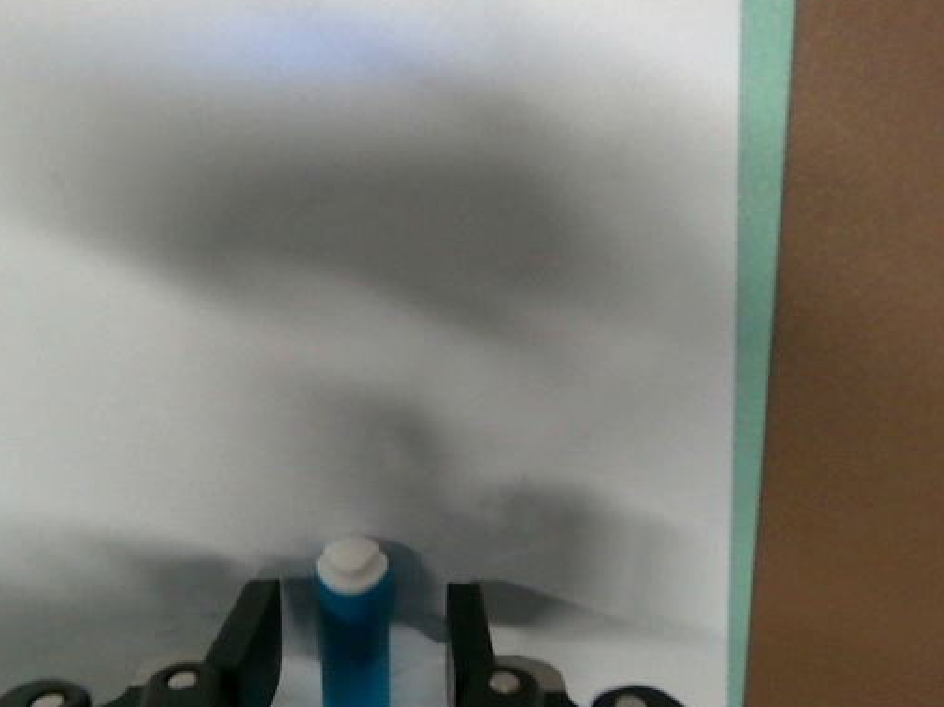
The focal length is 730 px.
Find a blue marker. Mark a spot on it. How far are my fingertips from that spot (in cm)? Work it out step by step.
Where the fingertips would meet: at (366, 627), depth: about 16.4 cm
Blue marker: at (354, 681), depth: about 15.6 cm
Forward = object depth - fingertip depth = 15.6 - 16.4 = -0.8 cm
Right of the fingertips: about -0.2 cm
Down from the fingertips: about 0.9 cm
Distance = sqrt(forward^2 + right^2 + down^2) = sqrt((-0.8)^2 + (-0.2)^2 + 0.9^2) = 1.2 cm
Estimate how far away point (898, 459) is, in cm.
15.1
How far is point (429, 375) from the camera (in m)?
0.145
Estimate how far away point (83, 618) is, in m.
0.168
